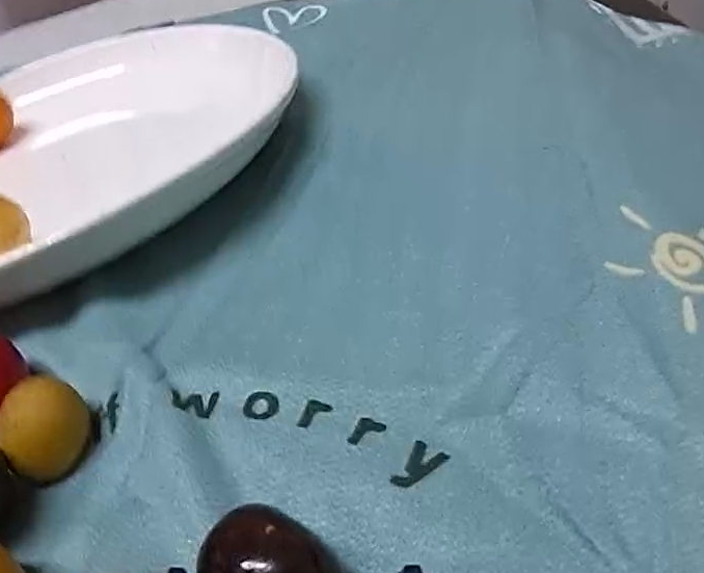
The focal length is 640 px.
**Question:** What is the distance between the camera and the spot at pixel (382, 444)?
(a) 14 cm
(b) 28 cm
**Answer:** a

**Question:** What is the distance between the camera and the spot at pixel (304, 103)?
(a) 84 cm
(b) 30 cm
(c) 50 cm
(d) 141 cm
**Answer:** b

**Question:** What is the distance between the camera and the spot at pixel (117, 232)?
(a) 28 cm
(b) 19 cm
**Answer:** b

**Question:** What is the distance between the camera and the spot at pixel (270, 414)?
(a) 59 cm
(b) 8 cm
(c) 30 cm
(d) 16 cm
**Answer:** d

**Question:** What is the distance between the camera and the spot at pixel (590, 557)?
(a) 5 cm
(b) 11 cm
**Answer:** b

